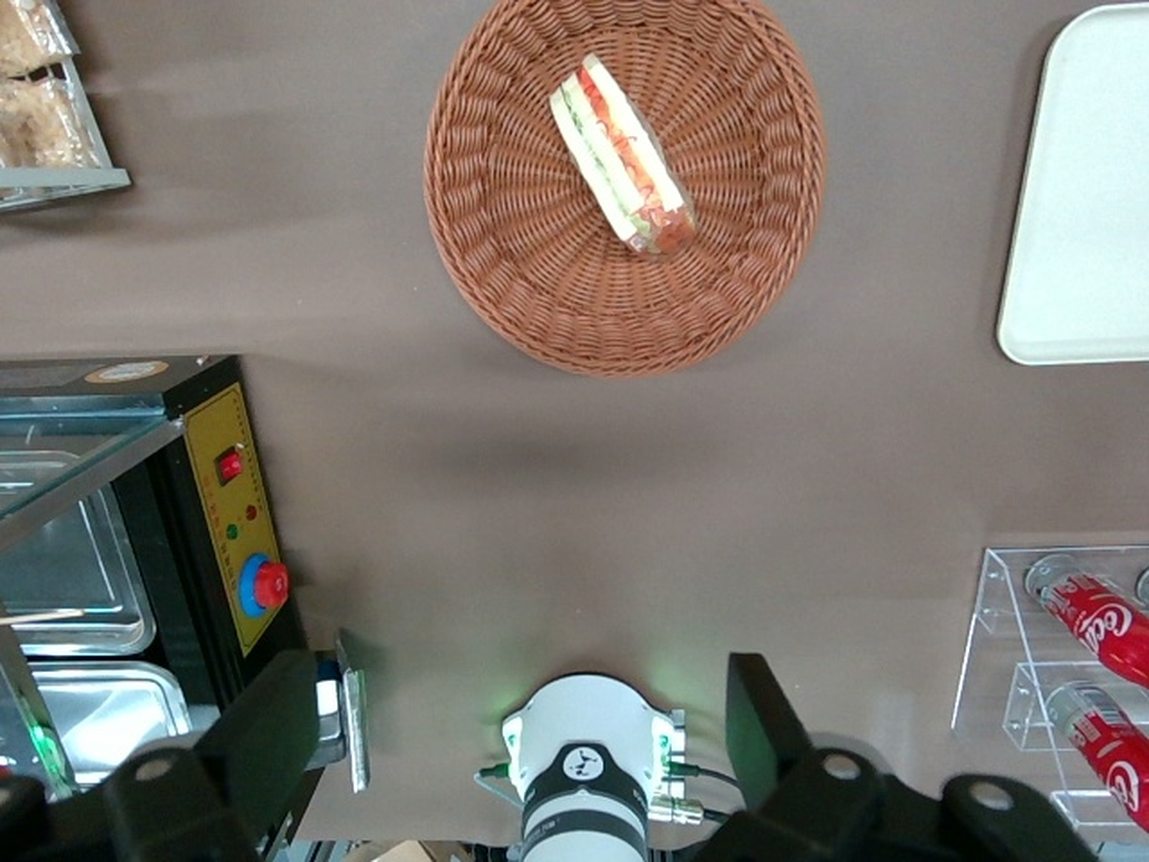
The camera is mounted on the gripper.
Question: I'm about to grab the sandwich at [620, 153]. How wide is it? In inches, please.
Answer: about 2.1 inches

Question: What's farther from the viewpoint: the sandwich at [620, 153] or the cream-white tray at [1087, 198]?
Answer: the cream-white tray

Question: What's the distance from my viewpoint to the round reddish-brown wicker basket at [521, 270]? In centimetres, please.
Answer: about 57.8 centimetres

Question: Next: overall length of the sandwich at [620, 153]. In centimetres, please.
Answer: about 14.8 centimetres

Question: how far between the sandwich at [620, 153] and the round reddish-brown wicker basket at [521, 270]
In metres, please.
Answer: about 0.146 metres

